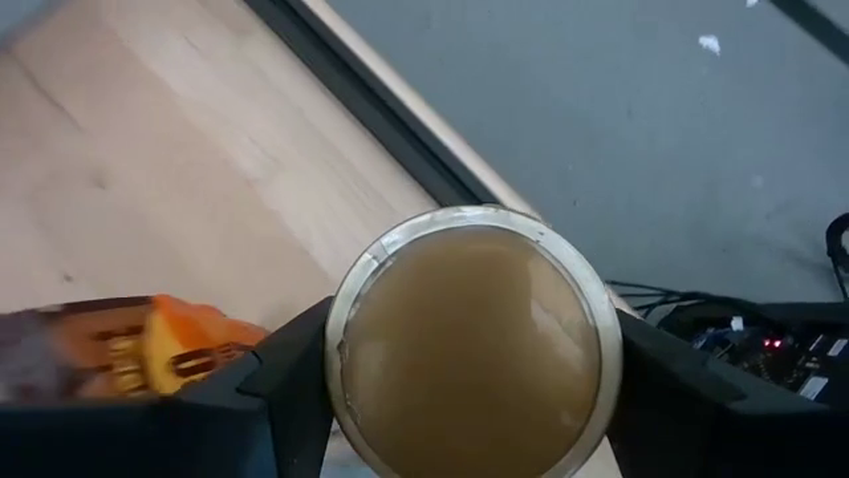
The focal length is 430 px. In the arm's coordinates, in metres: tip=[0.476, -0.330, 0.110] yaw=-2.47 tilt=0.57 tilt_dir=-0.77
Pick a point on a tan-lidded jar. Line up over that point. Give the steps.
Tan-lidded jar: at (471, 347)
Going straight down, the gripper lands at: (468, 314)
Error right in the picture ≈ 0.001 m
Error up in the picture ≈ -0.007 m
Picture right, in the arm's axes = (cos(yaw), sin(yaw)) = (cos(-2.47), sin(-2.47)) = (-0.783, -0.622)
Picture up, in the arm's axes = (-sin(yaw), cos(yaw)) = (0.622, -0.783)
Move = error right × picture right + error up × picture up = 0.001 × (-0.783, -0.622) + (-0.007) × (0.622, -0.783) = (-0.005, 0.005) m
New position = tip + move = (0.476, -0.330) + (-0.005, 0.005) = (0.471, -0.325) m
Distance to move = √((-0.005)² + 0.005²) = 0.007 m
Lined up already (within 0.02 m)? 0.007 < 0.02, so yes
